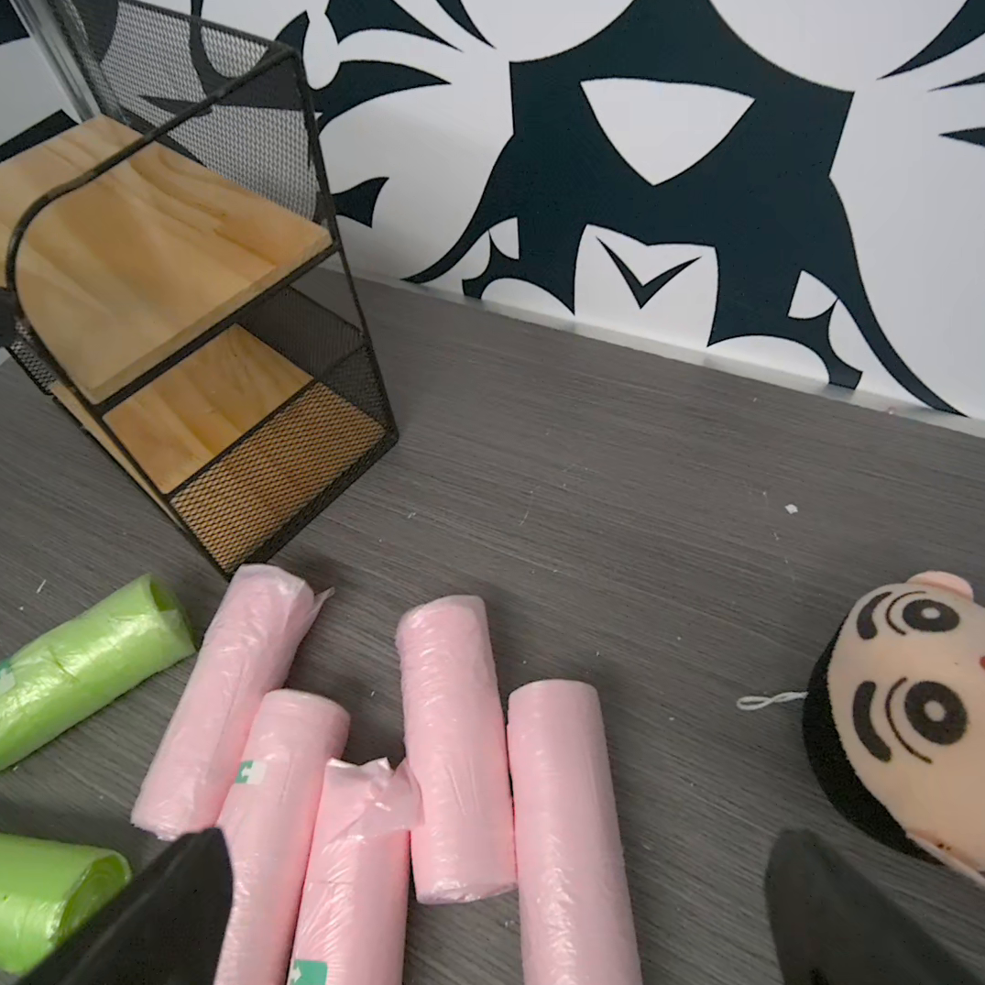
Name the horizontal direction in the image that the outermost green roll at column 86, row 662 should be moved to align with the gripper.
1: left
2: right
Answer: 2
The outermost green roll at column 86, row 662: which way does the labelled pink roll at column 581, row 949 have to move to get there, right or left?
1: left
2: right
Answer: 1
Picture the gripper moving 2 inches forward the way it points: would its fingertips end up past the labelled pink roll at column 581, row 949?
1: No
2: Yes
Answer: 1
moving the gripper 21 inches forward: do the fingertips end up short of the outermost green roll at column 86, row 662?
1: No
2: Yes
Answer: 1
